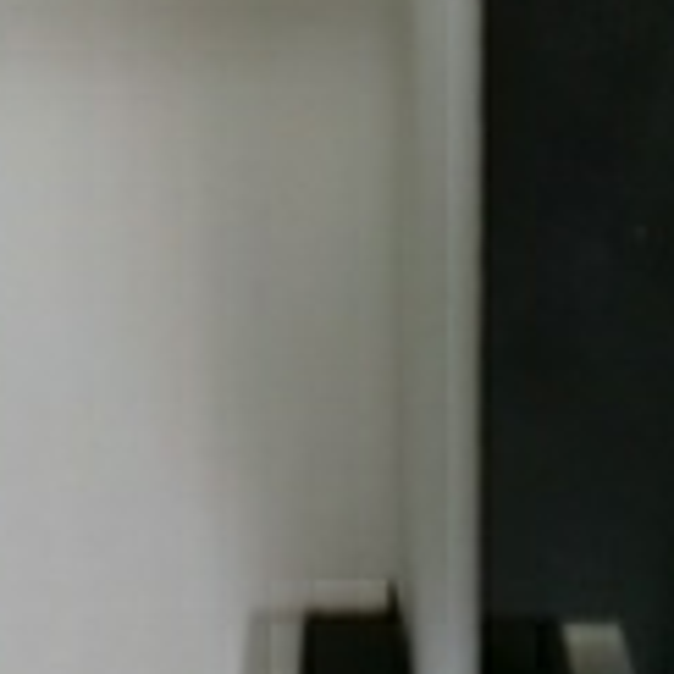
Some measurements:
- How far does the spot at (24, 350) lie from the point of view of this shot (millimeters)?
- ~137 mm
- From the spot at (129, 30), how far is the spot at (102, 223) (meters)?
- ~0.017 m
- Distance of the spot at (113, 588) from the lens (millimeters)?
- ~142 mm
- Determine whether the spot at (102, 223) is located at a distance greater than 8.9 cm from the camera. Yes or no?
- Yes
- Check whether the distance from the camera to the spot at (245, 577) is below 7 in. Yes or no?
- Yes
